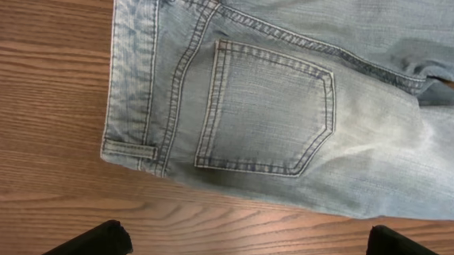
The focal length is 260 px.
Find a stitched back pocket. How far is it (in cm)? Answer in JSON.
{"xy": [267, 127], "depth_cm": 26.7}
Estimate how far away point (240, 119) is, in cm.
26.5
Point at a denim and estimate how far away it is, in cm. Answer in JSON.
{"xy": [283, 104], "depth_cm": 26.1}
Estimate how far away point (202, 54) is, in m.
0.251
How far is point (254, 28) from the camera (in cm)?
24.9
